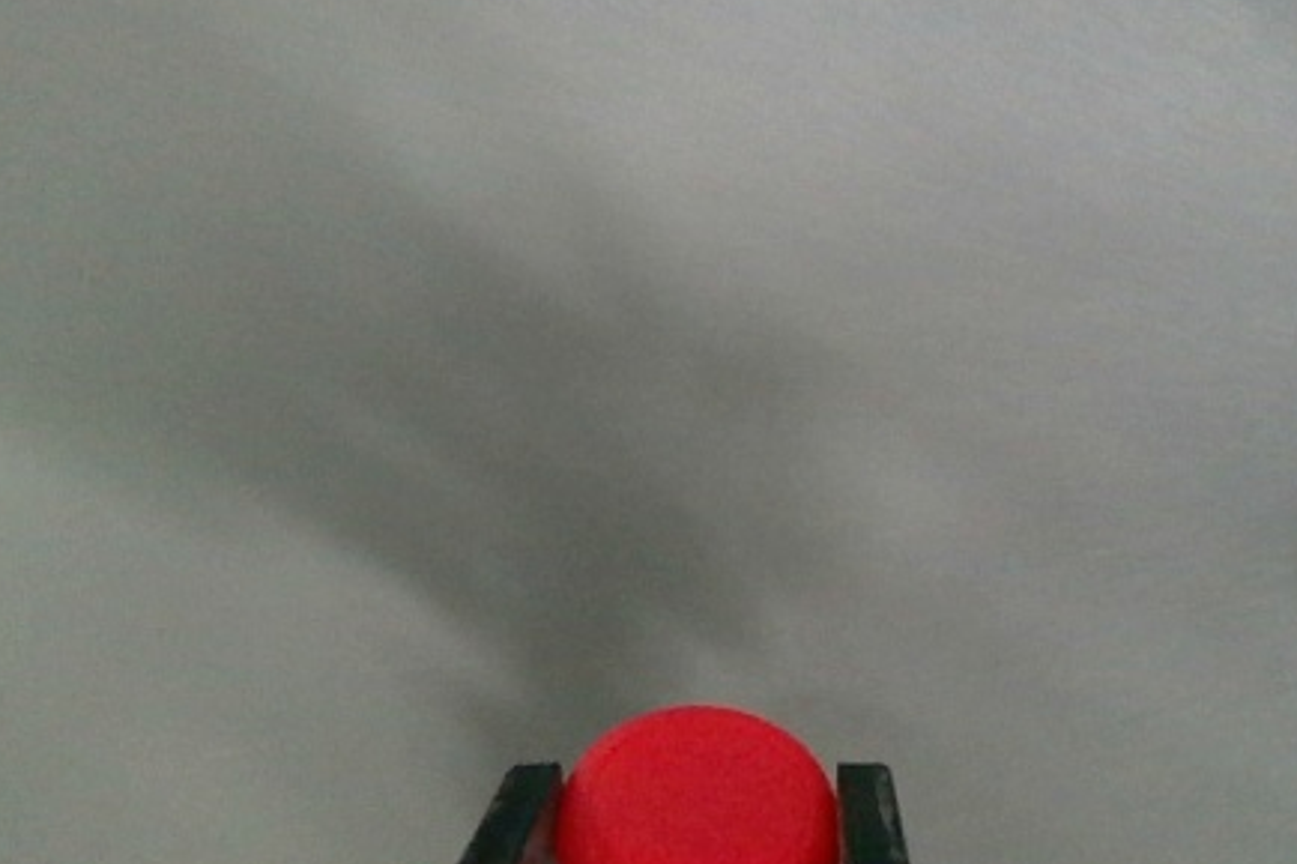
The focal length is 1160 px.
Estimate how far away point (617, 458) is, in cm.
19.2
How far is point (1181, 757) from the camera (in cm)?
19.8
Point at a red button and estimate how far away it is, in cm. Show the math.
Pixel: (697, 826)
Opposite edges: (557, 828), (835, 828)
Span in pixels = 835 - 557 = 278 px
Physical span ≈ 3.3 cm
Depth = focal length * physical span / span in pixels = 1160 * 3.3 / 278 = 13.8 cm
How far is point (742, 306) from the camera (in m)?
0.175
